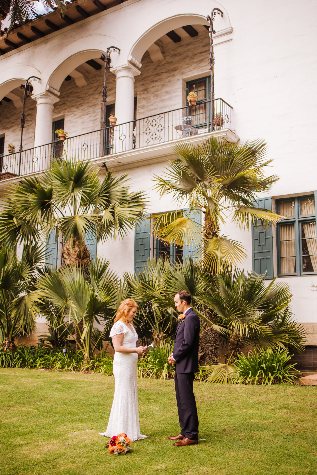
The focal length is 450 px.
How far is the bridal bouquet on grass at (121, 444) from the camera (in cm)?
421.9
